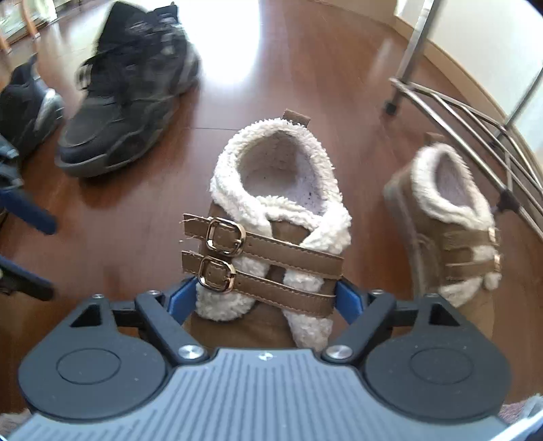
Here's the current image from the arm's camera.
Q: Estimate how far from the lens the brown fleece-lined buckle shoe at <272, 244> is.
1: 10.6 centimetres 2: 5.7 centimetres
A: 1
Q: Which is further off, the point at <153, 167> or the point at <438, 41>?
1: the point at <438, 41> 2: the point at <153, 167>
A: 1
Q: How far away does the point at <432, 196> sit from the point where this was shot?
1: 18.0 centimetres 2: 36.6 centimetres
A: 1
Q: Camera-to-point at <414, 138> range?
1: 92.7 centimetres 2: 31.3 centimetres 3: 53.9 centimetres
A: 2
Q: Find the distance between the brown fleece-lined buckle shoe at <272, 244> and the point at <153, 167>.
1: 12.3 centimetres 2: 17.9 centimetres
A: 2
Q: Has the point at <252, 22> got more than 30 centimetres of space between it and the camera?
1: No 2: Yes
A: 2
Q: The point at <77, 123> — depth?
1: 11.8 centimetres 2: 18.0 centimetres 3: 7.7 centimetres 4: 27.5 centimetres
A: 2
